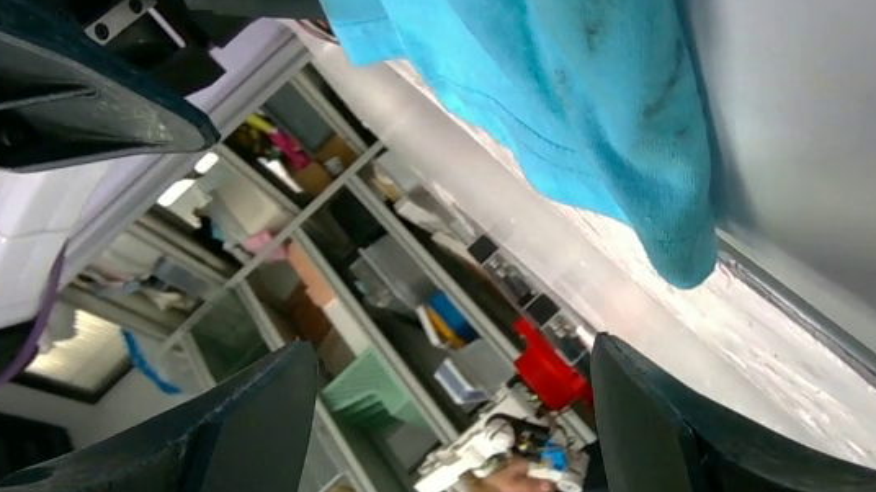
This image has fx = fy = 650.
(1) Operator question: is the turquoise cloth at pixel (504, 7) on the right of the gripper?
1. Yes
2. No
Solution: 1
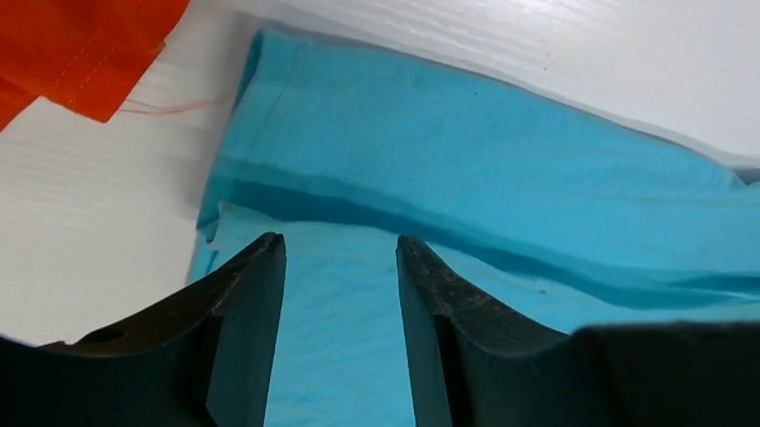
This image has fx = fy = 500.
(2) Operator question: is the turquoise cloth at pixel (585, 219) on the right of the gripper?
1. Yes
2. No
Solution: 1
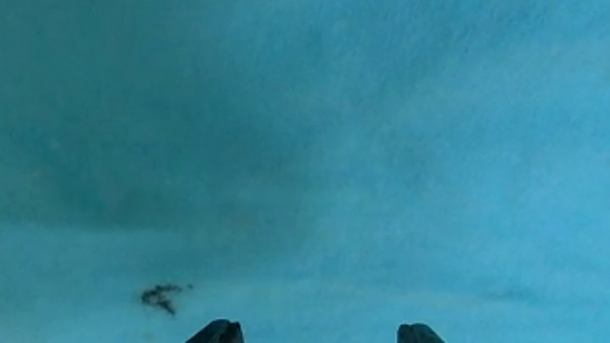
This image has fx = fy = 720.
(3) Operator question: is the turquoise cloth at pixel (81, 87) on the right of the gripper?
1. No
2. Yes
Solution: 1
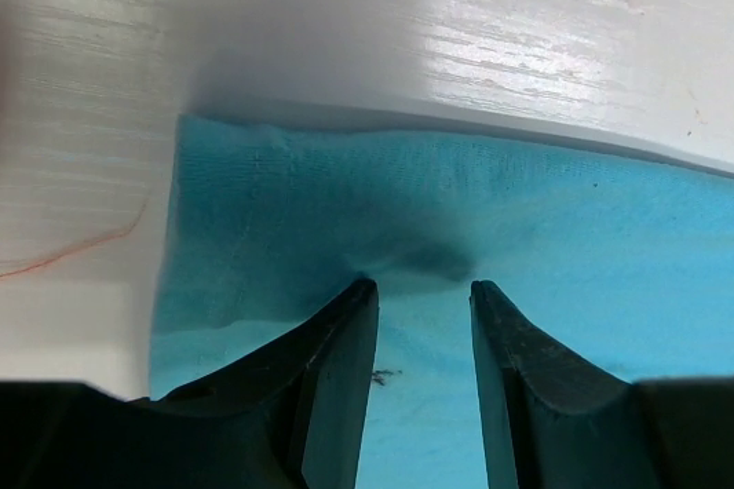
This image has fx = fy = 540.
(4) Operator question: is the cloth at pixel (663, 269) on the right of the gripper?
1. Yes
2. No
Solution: 1
